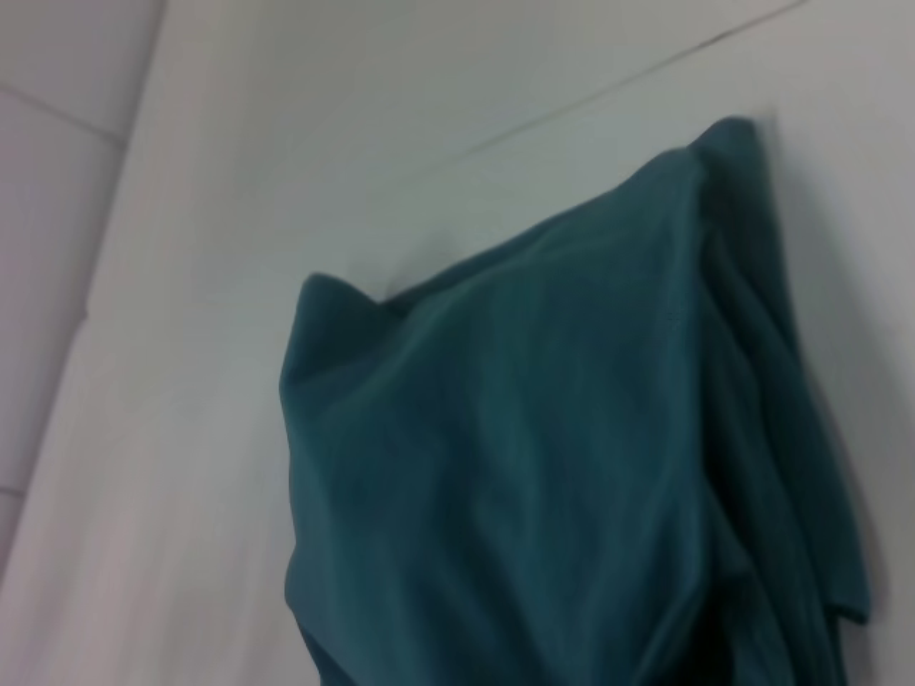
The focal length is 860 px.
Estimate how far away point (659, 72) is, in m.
0.39
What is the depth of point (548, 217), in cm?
40.3
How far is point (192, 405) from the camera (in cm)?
61.6
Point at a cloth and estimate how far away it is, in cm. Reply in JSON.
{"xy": [564, 475], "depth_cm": 28.2}
